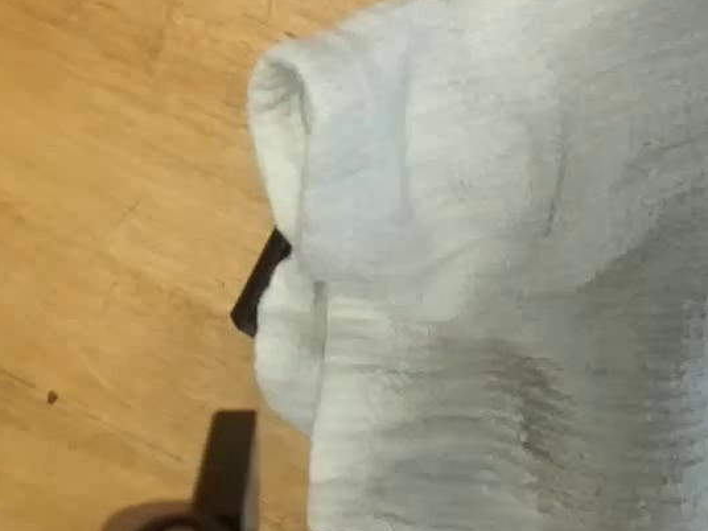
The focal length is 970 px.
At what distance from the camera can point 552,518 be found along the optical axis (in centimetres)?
24.6

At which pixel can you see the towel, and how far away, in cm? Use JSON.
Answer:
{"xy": [588, 276], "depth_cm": 24.2}

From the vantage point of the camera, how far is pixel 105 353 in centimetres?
42.0

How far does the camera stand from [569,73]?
0.798 ft

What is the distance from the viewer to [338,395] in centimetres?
25.9

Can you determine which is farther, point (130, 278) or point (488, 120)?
point (130, 278)

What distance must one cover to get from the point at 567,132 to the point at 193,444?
0.809 ft

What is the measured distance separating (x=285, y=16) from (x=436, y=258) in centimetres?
17.1

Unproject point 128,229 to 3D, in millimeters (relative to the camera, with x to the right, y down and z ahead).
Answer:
(-95, -15, 407)

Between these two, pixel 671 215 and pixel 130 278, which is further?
pixel 130 278

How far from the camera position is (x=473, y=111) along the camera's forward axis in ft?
0.791

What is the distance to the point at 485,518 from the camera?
0.252 metres

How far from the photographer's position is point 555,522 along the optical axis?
0.245 m

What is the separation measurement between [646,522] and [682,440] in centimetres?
2.2

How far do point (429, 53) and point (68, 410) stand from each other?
0.266m

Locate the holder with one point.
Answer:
(260,287)

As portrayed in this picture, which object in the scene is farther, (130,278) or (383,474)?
(130,278)

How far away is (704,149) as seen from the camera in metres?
0.230

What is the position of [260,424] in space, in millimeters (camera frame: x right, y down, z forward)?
(-41, 69, 417)
